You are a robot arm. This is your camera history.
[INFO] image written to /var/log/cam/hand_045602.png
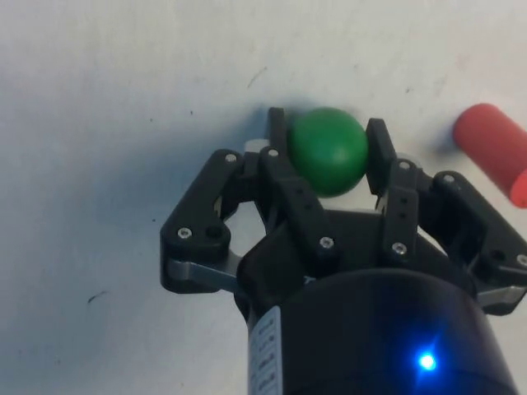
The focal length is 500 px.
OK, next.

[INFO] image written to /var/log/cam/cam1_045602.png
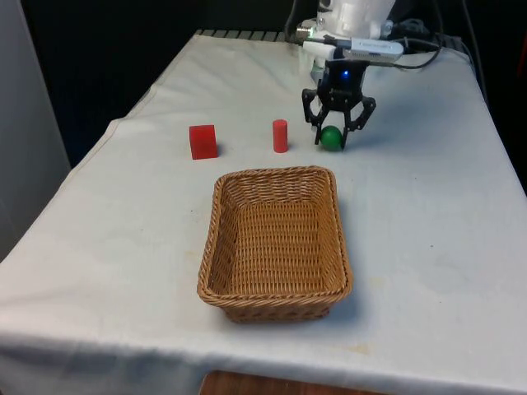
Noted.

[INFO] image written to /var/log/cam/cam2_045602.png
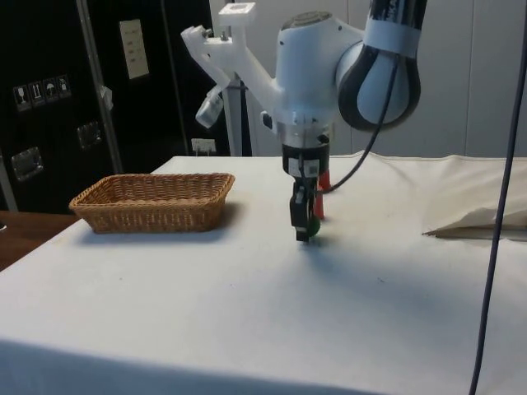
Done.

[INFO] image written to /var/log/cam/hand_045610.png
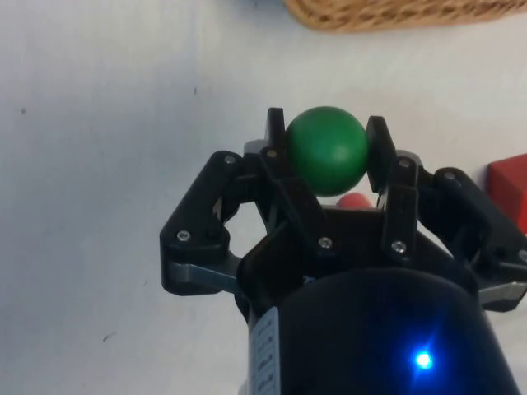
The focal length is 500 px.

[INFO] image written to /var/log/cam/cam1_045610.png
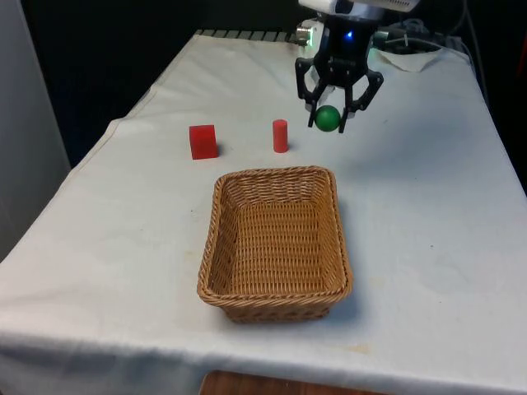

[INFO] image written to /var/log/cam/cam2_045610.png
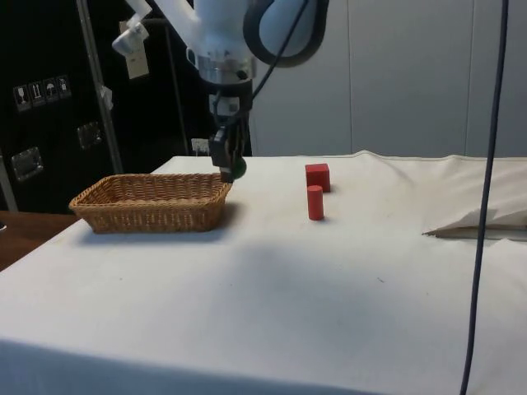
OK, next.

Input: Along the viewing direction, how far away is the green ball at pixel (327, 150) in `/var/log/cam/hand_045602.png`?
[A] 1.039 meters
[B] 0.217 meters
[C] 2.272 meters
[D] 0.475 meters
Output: B
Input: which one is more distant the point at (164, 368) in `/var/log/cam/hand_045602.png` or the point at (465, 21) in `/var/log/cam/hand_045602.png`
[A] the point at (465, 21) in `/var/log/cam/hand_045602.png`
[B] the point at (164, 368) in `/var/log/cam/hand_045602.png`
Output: B
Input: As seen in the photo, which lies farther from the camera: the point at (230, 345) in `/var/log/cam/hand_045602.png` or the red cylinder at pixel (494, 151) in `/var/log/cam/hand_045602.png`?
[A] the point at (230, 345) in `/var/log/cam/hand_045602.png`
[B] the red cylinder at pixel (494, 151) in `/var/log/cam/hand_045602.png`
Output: A
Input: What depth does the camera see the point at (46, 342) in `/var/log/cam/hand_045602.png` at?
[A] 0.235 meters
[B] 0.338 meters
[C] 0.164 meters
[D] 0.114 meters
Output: B
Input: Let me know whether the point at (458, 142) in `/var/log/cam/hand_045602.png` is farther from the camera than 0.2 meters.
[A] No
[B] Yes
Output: B
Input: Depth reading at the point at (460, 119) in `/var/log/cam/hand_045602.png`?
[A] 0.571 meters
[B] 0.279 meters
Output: B
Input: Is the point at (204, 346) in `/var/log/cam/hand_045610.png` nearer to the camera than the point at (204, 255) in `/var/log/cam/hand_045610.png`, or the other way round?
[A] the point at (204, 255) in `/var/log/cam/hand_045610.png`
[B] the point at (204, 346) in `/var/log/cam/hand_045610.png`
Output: A
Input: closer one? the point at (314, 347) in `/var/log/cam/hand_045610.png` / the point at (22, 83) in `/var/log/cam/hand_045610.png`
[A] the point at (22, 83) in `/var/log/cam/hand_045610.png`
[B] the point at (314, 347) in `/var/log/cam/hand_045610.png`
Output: B
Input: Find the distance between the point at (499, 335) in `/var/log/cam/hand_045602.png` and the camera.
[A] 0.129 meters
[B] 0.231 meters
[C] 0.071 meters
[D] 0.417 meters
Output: D
